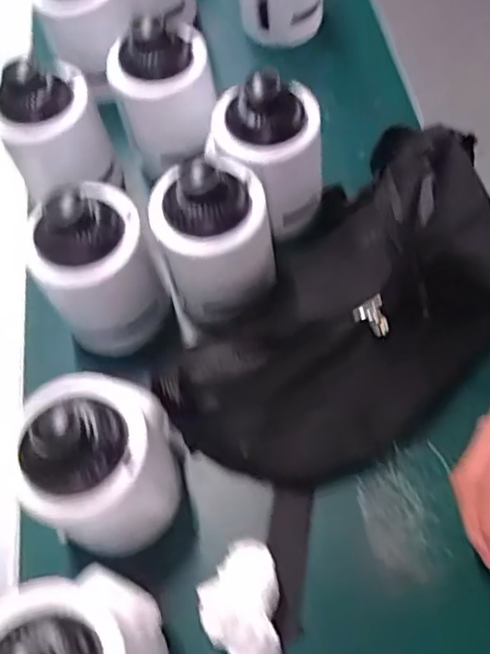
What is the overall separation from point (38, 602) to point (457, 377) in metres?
0.28

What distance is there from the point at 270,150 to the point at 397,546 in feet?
0.87

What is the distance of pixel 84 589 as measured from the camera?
319 mm

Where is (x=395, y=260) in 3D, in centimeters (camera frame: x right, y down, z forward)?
(9.7, -4.2, 40.4)

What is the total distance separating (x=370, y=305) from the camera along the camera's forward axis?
1.312ft

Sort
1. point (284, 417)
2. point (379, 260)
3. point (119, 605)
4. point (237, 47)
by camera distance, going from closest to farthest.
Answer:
point (119, 605)
point (284, 417)
point (379, 260)
point (237, 47)

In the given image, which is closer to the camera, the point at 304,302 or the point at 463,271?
the point at 463,271

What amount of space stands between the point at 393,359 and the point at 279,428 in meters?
0.09

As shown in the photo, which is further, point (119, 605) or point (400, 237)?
point (400, 237)

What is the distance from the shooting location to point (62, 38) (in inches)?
20.38

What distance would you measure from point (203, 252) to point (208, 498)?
201 millimetres

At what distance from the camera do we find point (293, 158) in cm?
42.4

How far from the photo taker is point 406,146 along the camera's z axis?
46.5cm

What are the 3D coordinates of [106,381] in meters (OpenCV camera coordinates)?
(-0.079, 0.031, 0.369)

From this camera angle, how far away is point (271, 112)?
417 millimetres

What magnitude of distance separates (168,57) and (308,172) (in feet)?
0.43

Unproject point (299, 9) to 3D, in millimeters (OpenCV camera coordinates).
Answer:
(50, -286, 565)

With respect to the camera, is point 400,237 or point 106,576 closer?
point 106,576

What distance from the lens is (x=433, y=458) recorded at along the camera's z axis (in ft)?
1.34

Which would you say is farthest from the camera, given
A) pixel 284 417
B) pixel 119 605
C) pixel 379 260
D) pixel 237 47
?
pixel 237 47

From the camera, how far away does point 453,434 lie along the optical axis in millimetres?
411

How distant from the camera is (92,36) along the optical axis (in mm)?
527

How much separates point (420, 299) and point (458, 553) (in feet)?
0.52
